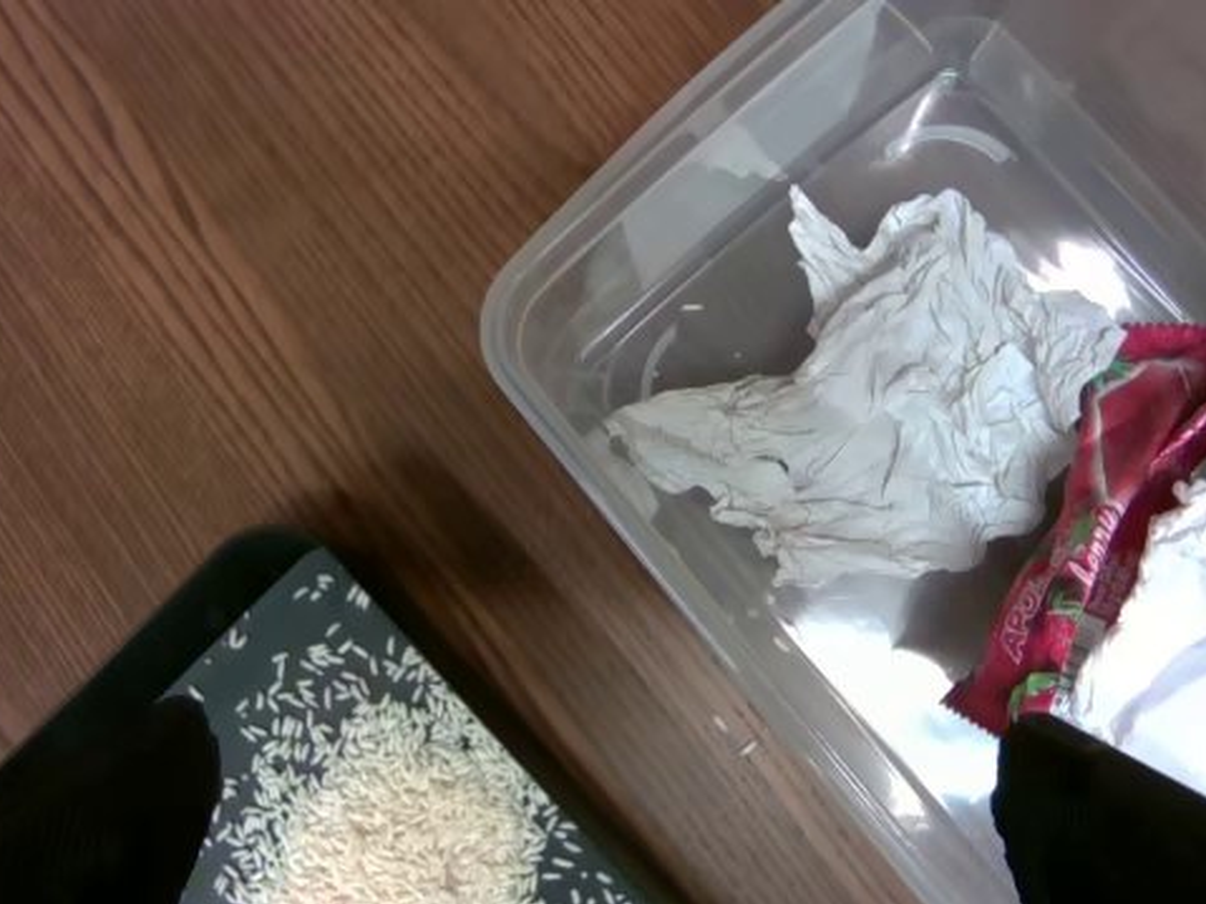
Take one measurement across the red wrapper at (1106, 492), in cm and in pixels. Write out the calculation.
Real span ~ 13.0 cm
Opposite edges: (974, 721), (1203, 326)
Span in pixels = sqrt((1203 - 974)**2 + (721 - 326)**2) = 457 px
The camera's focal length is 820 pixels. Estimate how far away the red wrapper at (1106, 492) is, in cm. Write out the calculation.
Depth = focal length * real span / span in pixels = 820 * 13.0 / 457 = 23.3 cm
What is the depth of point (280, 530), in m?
0.284
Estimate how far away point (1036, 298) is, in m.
0.251
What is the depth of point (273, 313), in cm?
29.0
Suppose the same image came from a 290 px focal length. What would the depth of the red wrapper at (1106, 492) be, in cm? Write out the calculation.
Depth = focal length * real span / span in pixels = 290 * 13.0 / 457 = 8.2 cm
